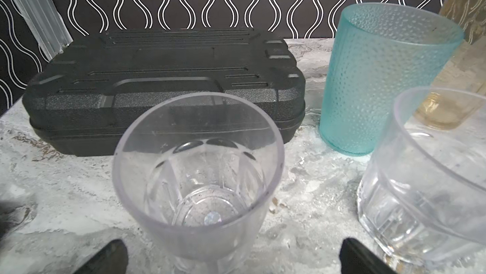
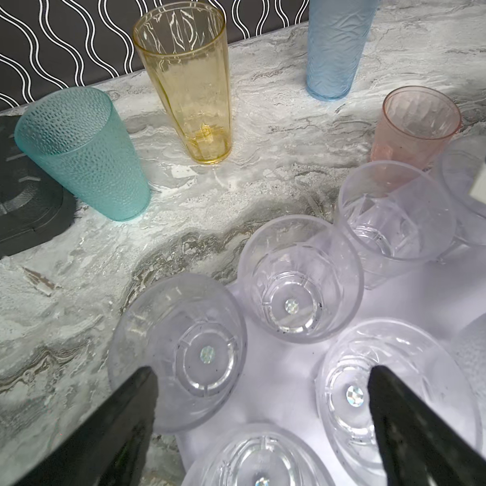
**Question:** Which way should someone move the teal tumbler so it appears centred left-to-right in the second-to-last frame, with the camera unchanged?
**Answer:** left

